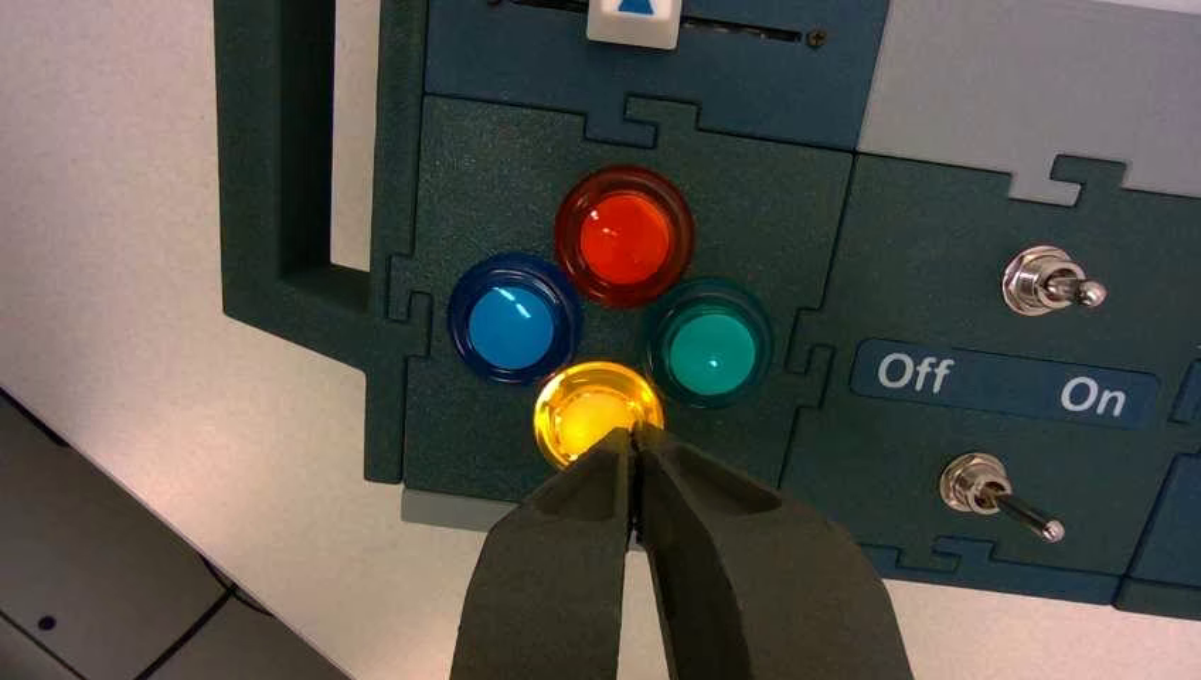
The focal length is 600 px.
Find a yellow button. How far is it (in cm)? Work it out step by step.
Pixel: (592, 408)
Opposite edges: (534, 429), (650, 384)
Size in pixels = sqrt((650 - 534)^2 + (429 - 384)^2) = 124 px
Actual size: about 3.1 cm
Depth = focal length * actual size / size in pixels = 600 * 3.1 / 124 = 15.0 cm
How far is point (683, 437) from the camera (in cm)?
15.4
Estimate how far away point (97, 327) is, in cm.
24.2
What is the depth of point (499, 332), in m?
0.139
